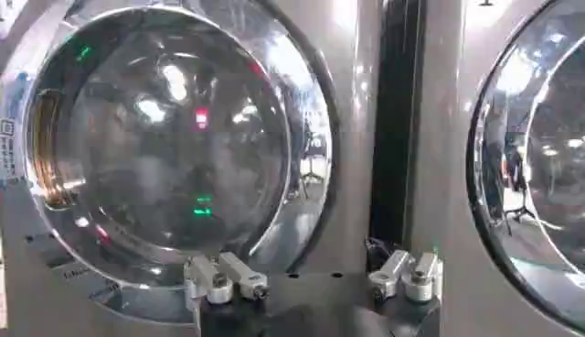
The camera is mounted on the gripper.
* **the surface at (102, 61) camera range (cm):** 50.5
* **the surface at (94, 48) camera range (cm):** 48.9
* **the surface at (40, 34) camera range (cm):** 48.1
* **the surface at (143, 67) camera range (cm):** 50.9
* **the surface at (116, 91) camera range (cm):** 52.2
